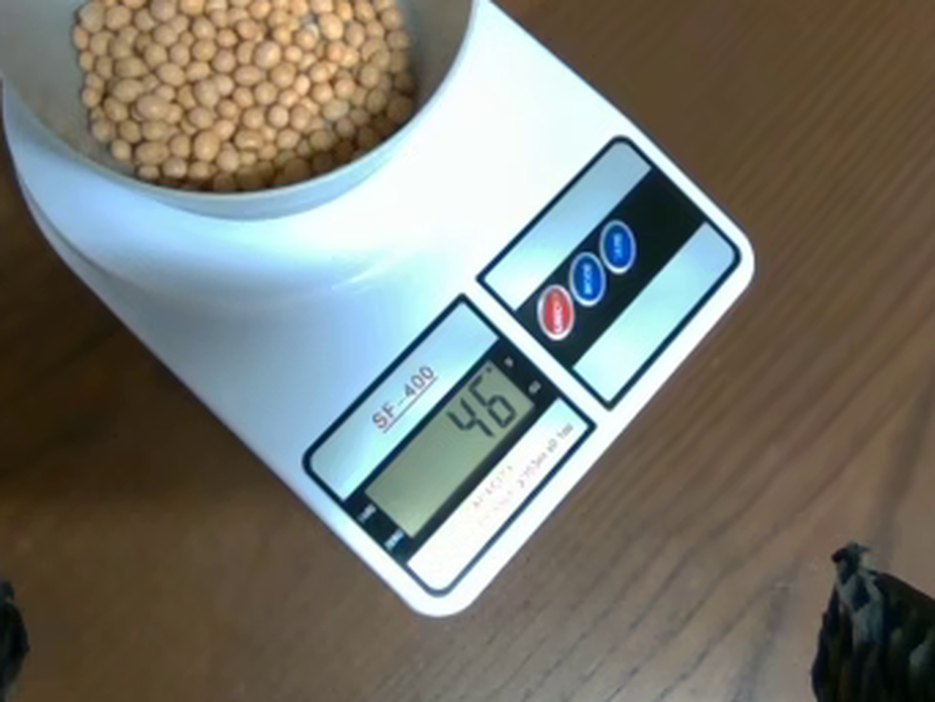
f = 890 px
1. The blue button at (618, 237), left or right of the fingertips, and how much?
5.8 cm to the right.
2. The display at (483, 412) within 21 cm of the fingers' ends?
Yes.
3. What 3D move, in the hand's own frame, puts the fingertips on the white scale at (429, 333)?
0.1 cm to the right, 4.9 cm down and 15.7 cm forward.
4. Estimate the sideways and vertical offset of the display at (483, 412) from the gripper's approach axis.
1.6 cm to the right and 6.8 cm down.
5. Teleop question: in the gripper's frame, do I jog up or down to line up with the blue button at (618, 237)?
Down.
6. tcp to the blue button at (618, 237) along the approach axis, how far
About 18.4 cm.
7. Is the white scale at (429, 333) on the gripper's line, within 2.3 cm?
No.
